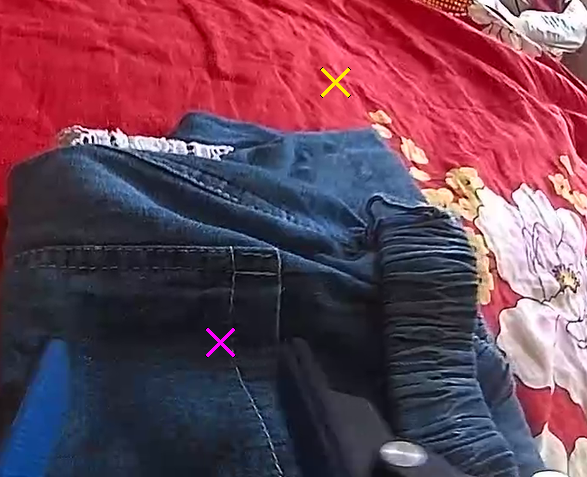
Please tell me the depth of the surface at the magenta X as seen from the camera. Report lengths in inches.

5.5 inches.

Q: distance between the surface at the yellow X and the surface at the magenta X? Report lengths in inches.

9.7 inches.

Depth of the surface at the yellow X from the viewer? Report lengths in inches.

13.5 inches.

